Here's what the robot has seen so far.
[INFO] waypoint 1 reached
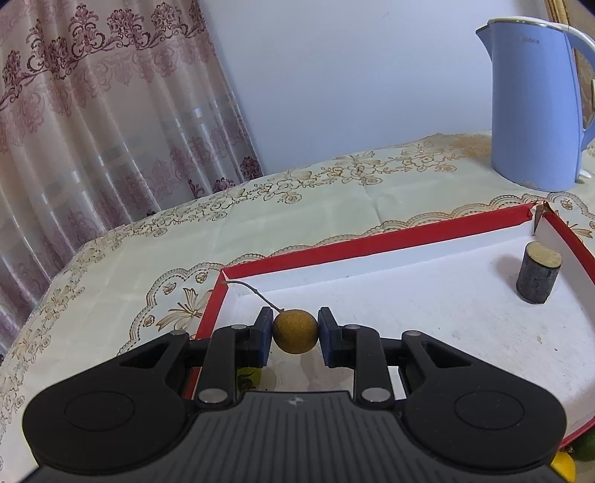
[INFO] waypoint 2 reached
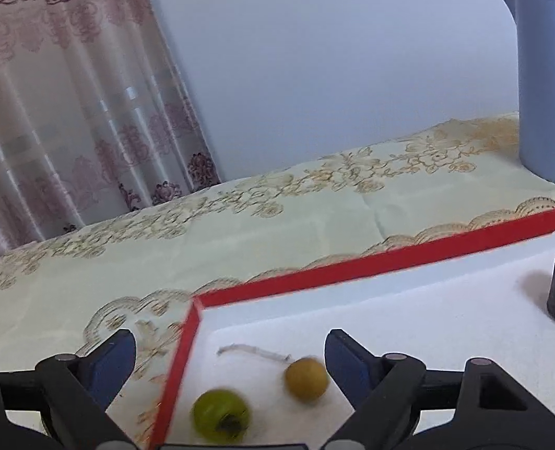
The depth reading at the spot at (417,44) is 0.929 m.
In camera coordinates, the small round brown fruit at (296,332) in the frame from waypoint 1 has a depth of 0.123 m.
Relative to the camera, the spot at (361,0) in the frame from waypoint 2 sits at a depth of 0.906 m.
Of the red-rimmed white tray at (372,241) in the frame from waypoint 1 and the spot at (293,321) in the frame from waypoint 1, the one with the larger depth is the red-rimmed white tray at (372,241) in the frame from waypoint 1.
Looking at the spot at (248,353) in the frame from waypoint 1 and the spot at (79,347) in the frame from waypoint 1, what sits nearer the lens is the spot at (248,353) in the frame from waypoint 1.
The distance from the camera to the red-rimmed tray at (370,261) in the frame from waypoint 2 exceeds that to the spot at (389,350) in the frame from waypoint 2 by 0.041 m.
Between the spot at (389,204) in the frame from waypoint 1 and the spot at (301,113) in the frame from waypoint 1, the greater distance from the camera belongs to the spot at (301,113) in the frame from waypoint 1.
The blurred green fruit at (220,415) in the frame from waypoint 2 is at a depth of 0.188 m.
